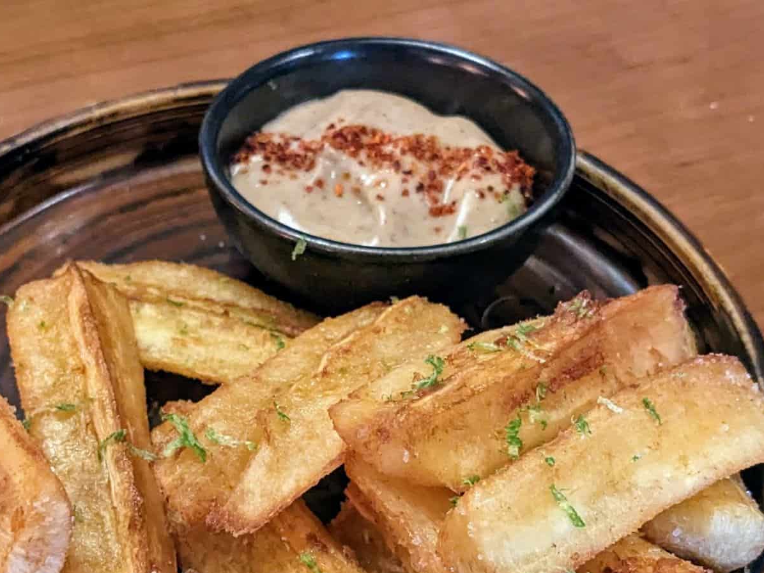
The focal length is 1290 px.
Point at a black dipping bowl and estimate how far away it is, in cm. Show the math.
Location: (442, 97)
Edges: (203, 169), (573, 169)
Apparent size = 573 - 203 = 370 px
Real size ≈ 9.9 cm
Distance = focal length · real size / apparent size = 1290 · 9.9 / 370 = 34.5 cm
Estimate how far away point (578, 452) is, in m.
0.246
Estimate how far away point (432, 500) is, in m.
0.258
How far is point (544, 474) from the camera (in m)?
0.244
